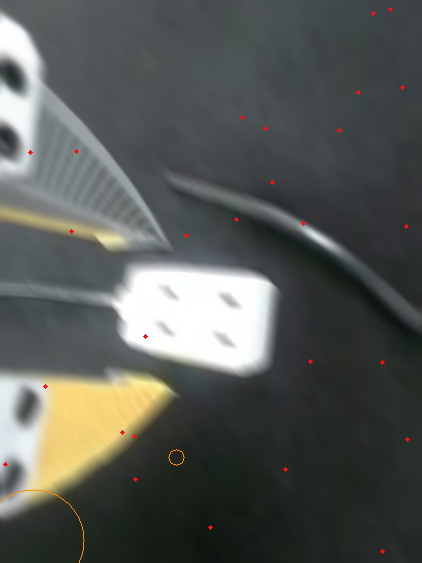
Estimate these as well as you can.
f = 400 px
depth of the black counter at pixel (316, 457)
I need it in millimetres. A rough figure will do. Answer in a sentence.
I'd estimate 138 millimeters.
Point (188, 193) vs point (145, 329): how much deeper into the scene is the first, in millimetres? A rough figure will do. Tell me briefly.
Looks like 29 millimeters.
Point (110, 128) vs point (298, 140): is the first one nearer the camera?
No
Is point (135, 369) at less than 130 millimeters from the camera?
No
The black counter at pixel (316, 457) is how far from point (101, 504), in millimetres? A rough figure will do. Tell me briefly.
About 92 millimeters, straight-line.
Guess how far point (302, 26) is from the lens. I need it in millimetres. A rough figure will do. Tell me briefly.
Around 150 millimeters.
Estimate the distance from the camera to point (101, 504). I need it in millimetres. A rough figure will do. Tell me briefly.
About 165 millimeters.
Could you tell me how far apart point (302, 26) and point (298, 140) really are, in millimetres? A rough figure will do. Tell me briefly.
roughly 43 millimeters
